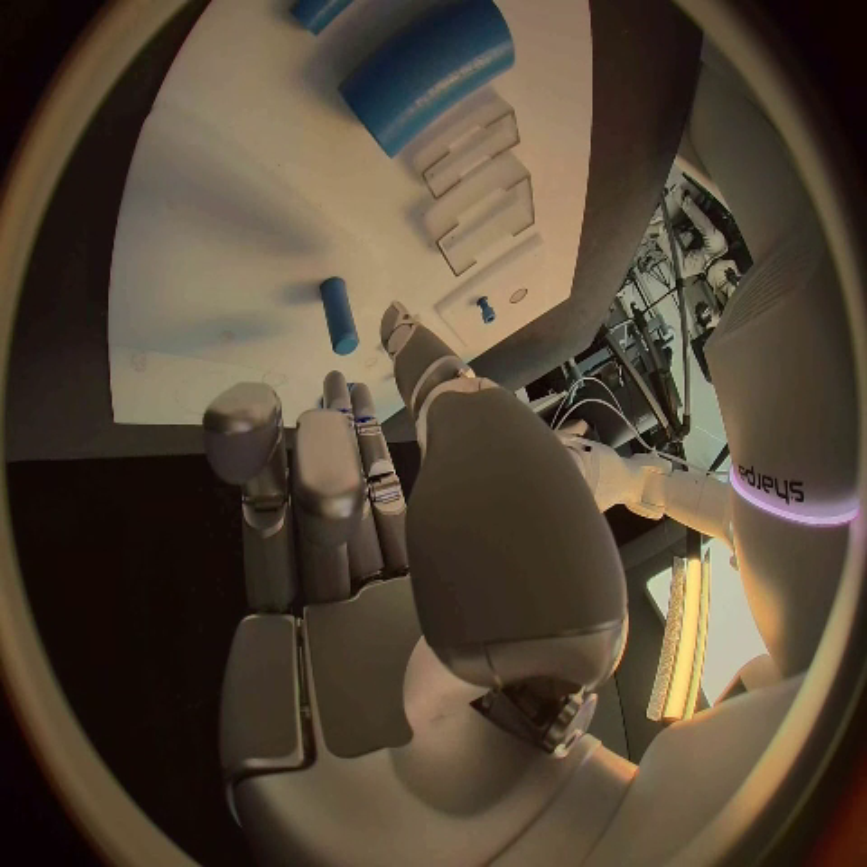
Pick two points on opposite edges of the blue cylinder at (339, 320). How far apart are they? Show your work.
Actual span: about 4.2 cm
Endpoints: (330, 279), (347, 353)
Apparent span = sqrt((347 - 330)^2 + (353 - 279)^2) = 76 px
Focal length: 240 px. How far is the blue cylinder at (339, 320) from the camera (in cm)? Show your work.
Distance from the camera = focal length * actual span / apparent span = 240 * 4.2 / 76 = 13.3 cm
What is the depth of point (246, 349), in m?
0.152
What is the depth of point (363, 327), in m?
0.202
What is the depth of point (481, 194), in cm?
11.2
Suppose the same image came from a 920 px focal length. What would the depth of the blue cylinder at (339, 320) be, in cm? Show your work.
Distance from the camera = focal length * actual span / apparent span = 920 * 4.2 / 76 = 50.8 cm
